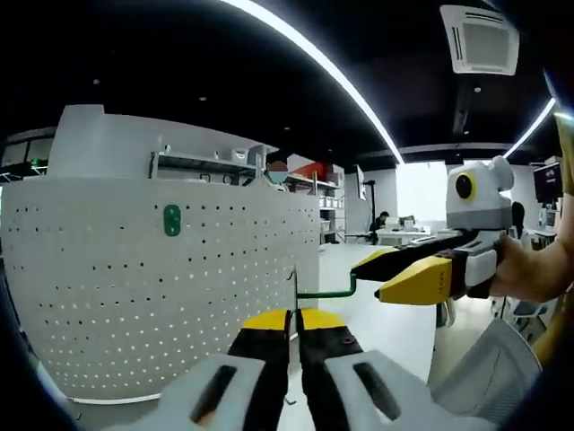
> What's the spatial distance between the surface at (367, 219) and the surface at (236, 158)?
about 155.3 in
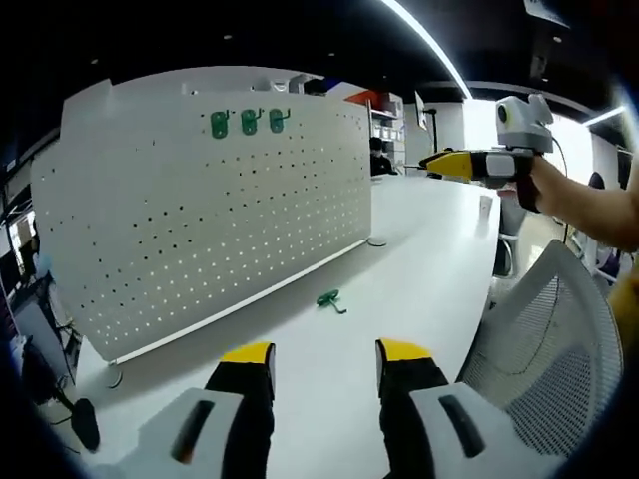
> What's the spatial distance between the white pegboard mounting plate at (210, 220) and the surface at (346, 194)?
about 12.3 in
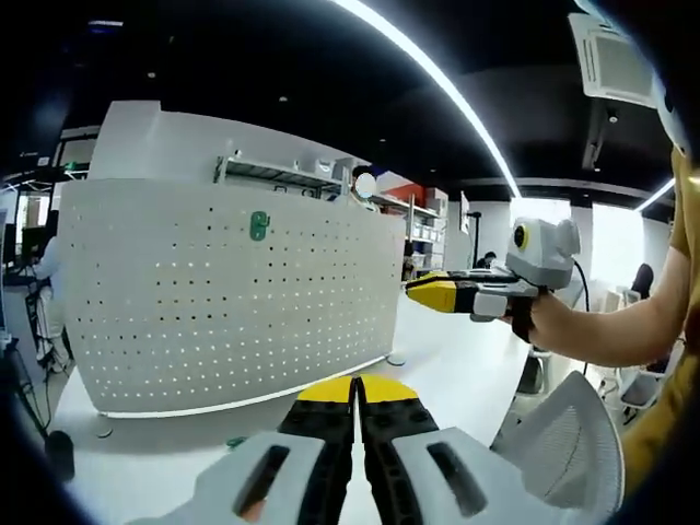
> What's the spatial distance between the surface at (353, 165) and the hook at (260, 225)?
about 114.5 in
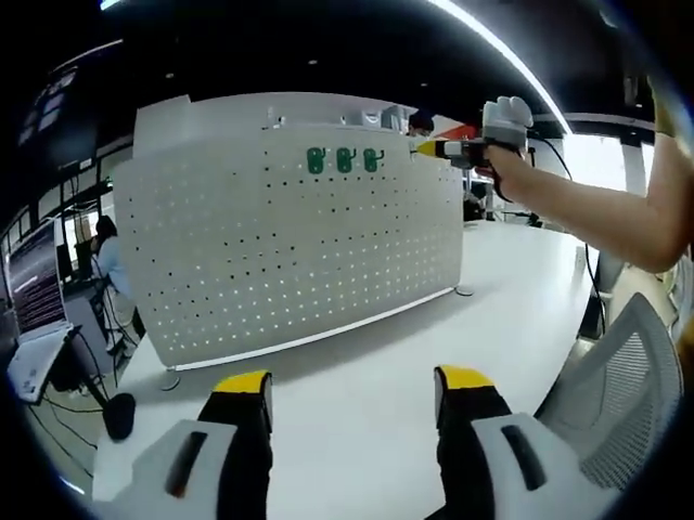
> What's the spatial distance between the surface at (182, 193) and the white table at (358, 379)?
about 14.9 in
